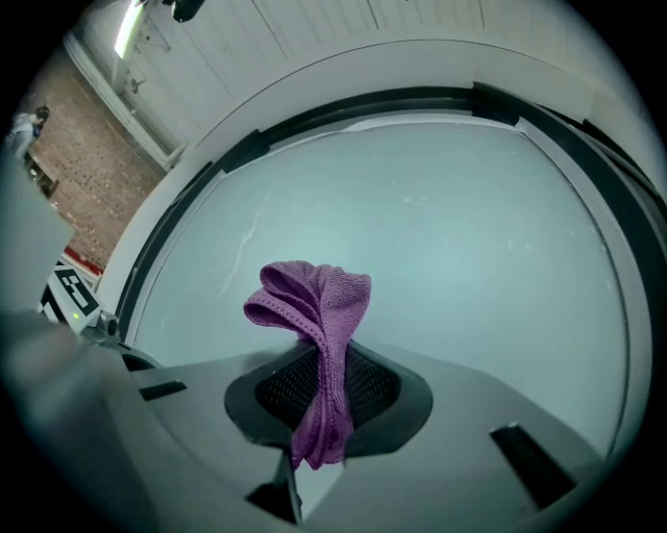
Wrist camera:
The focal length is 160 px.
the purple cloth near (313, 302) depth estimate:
99 mm.
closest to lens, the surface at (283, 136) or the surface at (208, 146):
The surface at (283, 136).
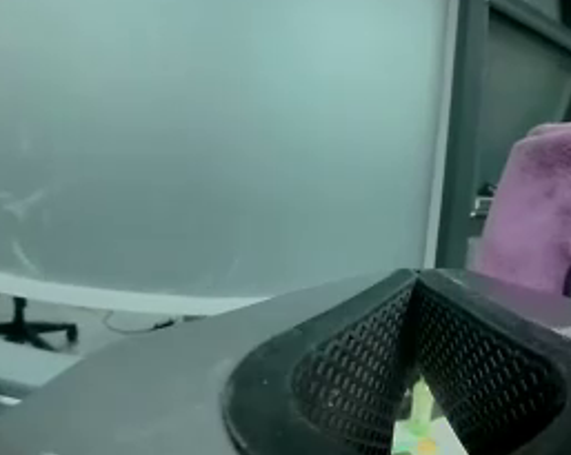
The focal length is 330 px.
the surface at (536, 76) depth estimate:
1009 mm.
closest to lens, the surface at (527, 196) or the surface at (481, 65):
The surface at (527, 196).
